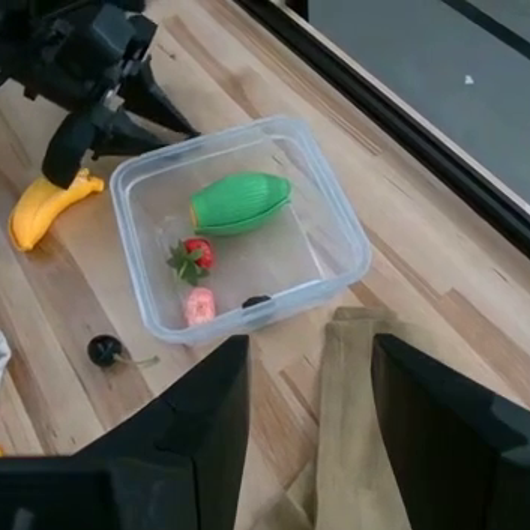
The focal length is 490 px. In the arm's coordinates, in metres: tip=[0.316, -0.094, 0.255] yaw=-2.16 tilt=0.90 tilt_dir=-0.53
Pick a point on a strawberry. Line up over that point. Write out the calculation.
Strawberry: at (192, 255)
Going straight down, the gripper lands at: (312, 490)
Error right in the image ≈ -0.090 m
Error up in the image ≈ 0.169 m
Image right, in the arm's axes = (cos(yaw), sin(yaw)) = (cos(-2.16), sin(-2.16)) = (-0.556, -0.831)
Image up, in the arm's axes = (-sin(yaw), cos(yaw)) = (0.831, -0.556)
Move = error right * image right + error up * image up = -0.090 * (-0.556, -0.831) + 0.169 * (0.831, -0.556) = (0.190, -0.019) m
Target = tip + move = (0.316, -0.094) + (0.190, -0.019) = (0.506, -0.113) m
Distance to move = sqrt(0.190^2 + (-0.019)^2) = 0.191 m
Lined up before the move (within 0.02 m)? 0.191 >= 0.02, so no
